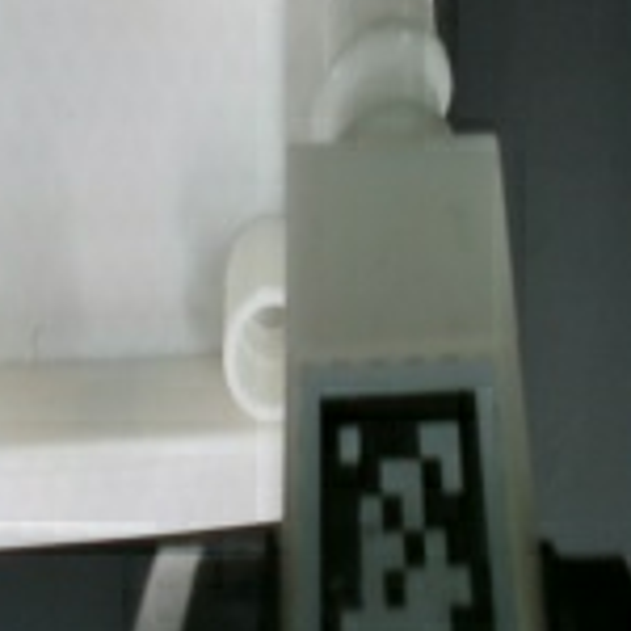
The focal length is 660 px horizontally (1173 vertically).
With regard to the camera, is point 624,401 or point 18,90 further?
point 624,401

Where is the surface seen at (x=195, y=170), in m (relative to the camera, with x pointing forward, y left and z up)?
(0.240, 0.043, 0.029)

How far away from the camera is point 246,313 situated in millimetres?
244

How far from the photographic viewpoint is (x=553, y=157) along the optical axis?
0.783 ft

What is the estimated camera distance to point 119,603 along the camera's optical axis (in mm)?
296

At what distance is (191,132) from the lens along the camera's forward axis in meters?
0.235

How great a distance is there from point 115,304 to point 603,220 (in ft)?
0.613

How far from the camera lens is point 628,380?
27.5 cm

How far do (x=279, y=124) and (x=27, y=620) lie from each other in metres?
0.165

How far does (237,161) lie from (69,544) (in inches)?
4.68

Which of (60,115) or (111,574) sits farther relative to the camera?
(111,574)

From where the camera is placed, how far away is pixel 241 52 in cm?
22.7

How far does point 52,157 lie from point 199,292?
2.24 inches

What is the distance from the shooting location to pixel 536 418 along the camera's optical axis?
10.88 inches

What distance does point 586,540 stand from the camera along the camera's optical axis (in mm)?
303

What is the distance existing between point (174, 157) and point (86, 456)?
77 millimetres

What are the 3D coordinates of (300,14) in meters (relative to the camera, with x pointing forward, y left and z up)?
(0.224, 0.005, 0.058)

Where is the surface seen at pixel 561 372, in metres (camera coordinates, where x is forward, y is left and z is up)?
(0.270, -0.102, -0.013)

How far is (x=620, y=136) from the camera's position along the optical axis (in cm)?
23.9

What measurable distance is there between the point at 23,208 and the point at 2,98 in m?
0.023

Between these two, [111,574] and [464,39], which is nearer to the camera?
[464,39]
